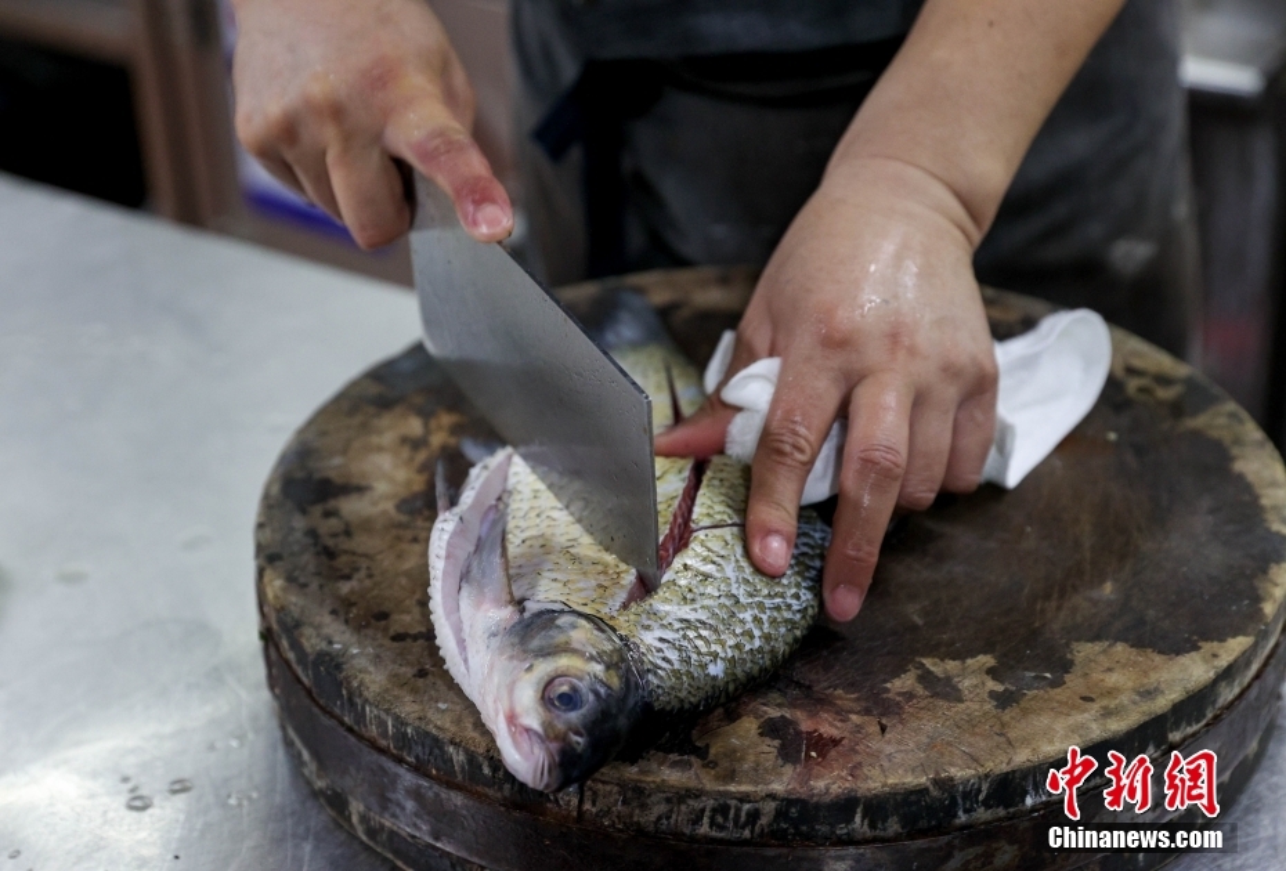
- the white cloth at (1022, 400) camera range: 79.2 centimeters.
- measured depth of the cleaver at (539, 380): 70.7 centimeters.
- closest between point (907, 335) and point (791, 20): Point (907, 335).
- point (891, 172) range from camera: 74.9 centimeters.
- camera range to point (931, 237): 73.7 centimeters.
